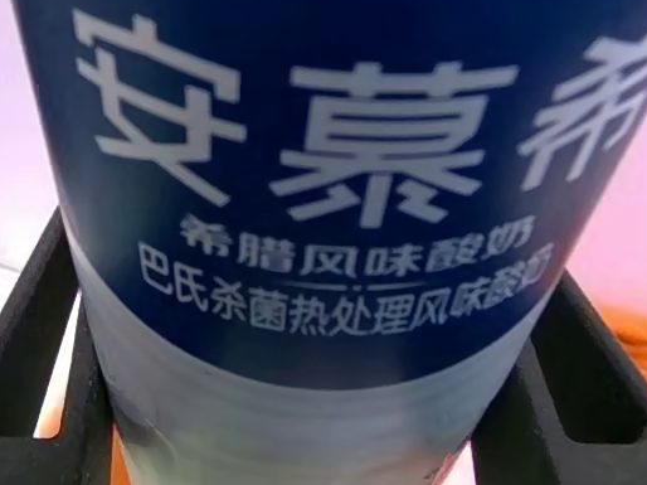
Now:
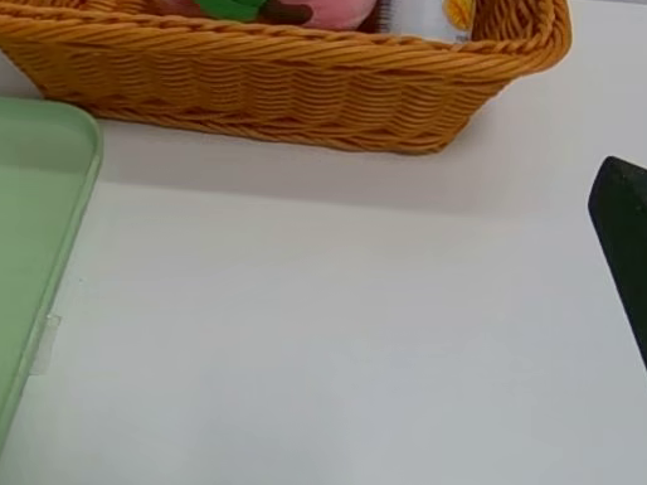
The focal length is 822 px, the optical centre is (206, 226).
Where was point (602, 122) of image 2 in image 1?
out of view
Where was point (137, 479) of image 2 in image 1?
out of view
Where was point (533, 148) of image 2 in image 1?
out of view
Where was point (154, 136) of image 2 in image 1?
out of view
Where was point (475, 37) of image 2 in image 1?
out of view
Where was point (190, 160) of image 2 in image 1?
out of view
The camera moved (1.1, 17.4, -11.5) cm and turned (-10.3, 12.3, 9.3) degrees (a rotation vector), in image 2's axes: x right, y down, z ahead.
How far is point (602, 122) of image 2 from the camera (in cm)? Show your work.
Match in image 1: out of view, so can't triangulate
Depth ≈ 45.3 cm
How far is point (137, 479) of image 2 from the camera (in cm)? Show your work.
Match in image 1: out of view, so can't triangulate
Depth ≈ 30.9 cm
